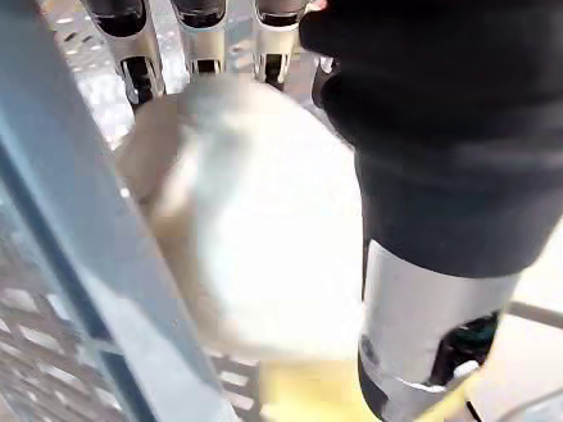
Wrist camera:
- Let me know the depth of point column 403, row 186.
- around 67 mm
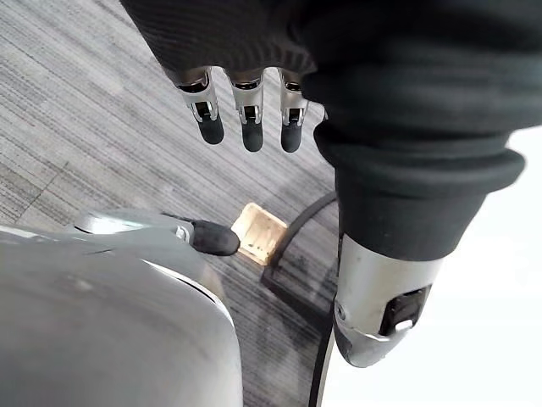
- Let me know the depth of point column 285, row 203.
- around 595 mm
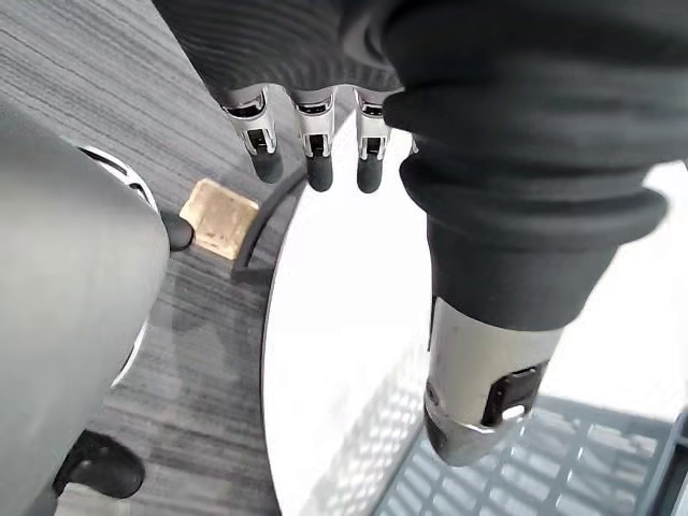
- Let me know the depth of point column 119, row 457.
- around 509 mm
